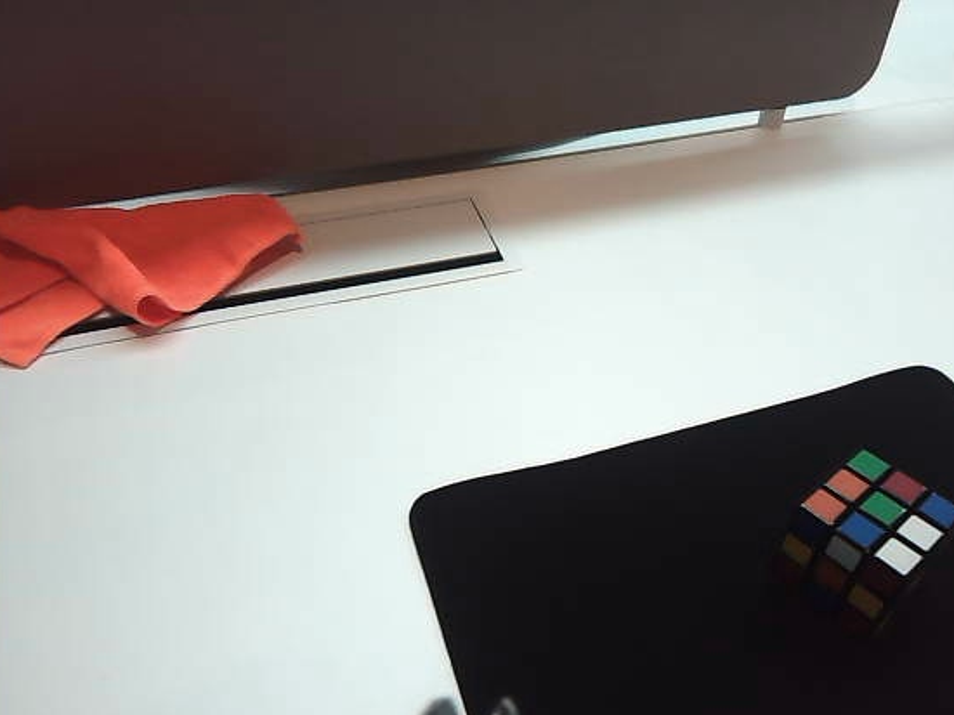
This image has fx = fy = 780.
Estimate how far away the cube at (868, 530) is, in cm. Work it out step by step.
Actual span ≈ 7.9 cm
Endpoints: (812, 605), (909, 476)
Span in pixels = √((909 - 812)² + (605 - 476)²) = 161 px
Distance from the camera = focal length × actual span / span in pixels = 780 × 7.9 / 161 = 38.3 cm
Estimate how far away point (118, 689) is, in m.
0.362
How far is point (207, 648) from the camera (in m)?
0.378
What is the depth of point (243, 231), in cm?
58.1
